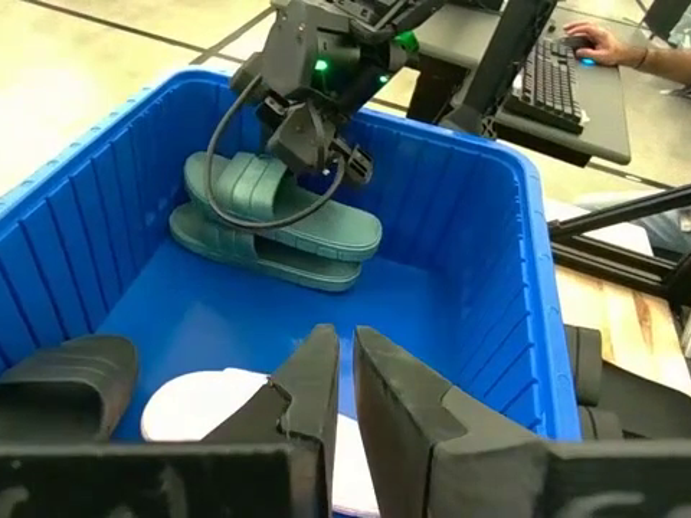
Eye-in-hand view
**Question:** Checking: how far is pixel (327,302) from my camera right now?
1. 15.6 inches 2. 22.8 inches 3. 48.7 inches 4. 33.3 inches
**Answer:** 2

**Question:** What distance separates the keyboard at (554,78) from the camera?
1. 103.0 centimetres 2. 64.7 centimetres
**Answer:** 1

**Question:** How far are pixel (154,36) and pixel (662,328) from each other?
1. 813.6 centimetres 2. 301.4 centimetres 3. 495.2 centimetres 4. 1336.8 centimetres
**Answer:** 2

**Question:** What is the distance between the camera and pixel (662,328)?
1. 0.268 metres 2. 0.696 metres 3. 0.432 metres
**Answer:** 2

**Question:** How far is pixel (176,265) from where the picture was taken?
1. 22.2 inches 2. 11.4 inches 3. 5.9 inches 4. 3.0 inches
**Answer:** 1

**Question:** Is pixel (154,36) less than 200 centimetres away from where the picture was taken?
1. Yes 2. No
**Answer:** 2

